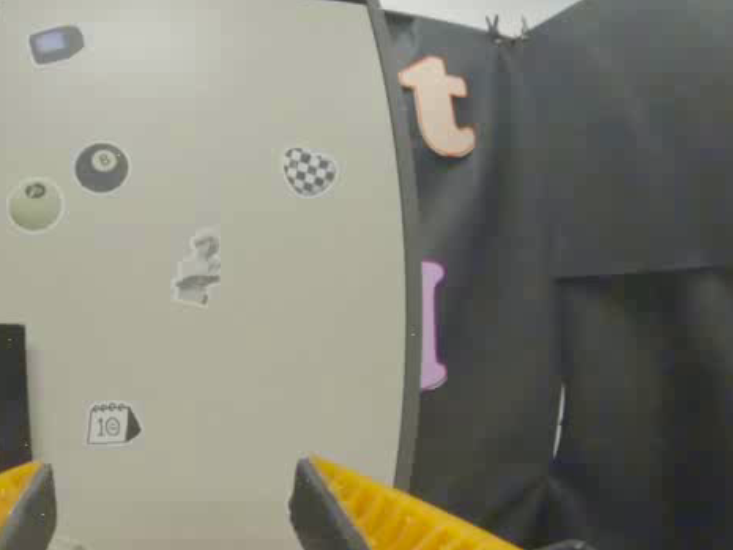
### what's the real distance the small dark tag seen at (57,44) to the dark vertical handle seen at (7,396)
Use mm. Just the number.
344

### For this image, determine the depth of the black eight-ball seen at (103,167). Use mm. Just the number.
356

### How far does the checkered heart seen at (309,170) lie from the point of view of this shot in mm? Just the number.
426

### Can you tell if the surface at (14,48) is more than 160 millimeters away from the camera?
Yes

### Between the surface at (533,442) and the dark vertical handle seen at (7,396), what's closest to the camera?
dark vertical handle seen at (7,396)

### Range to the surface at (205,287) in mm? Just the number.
385

